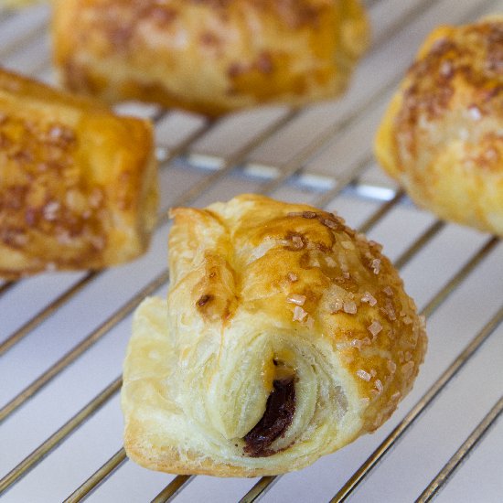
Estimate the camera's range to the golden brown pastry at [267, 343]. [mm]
279 mm

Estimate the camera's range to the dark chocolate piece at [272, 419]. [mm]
284 mm

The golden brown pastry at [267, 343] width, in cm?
5.6 cm

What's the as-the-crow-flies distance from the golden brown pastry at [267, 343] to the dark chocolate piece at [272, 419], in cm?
1.6 cm

